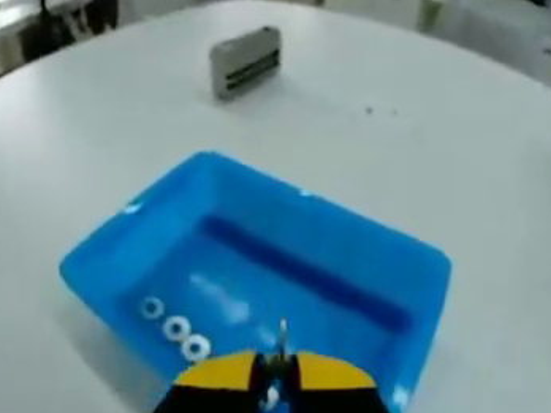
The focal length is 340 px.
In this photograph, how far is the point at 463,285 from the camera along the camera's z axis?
0.21 meters

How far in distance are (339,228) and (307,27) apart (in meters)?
0.64

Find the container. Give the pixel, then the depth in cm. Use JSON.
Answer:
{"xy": [284, 261], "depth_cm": 21.7}

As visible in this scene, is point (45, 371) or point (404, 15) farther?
point (404, 15)

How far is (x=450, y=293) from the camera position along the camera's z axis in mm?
207

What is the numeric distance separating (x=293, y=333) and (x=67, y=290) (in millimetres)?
153

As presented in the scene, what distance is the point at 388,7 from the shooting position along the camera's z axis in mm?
2033

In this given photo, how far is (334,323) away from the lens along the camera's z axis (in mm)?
190

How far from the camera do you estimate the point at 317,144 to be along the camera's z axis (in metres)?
0.33

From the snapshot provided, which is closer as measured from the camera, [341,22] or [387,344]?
[387,344]

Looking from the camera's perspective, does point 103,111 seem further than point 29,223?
Yes

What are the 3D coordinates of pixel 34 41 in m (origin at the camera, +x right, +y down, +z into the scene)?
(-1.718, -1.139, 1.712)

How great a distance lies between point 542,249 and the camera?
0.769ft

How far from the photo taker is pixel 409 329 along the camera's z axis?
17.6 centimetres

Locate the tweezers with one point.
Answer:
(282,339)

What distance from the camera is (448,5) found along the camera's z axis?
106.5 cm

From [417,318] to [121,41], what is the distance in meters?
0.72

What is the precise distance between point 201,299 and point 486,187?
0.29 meters

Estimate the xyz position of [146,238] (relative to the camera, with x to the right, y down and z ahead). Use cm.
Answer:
(-7.9, 2.0, 19.6)
